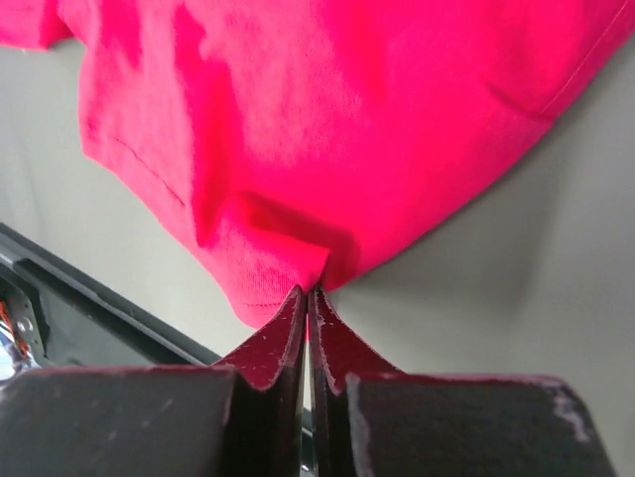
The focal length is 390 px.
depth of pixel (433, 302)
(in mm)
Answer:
131 millimetres.
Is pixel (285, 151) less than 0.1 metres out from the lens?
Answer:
No.
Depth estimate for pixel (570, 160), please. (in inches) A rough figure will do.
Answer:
4 inches.
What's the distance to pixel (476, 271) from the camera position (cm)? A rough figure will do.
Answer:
12 centimetres.
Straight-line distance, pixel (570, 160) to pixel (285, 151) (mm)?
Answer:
86 millimetres.
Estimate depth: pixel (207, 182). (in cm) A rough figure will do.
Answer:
16 centimetres.
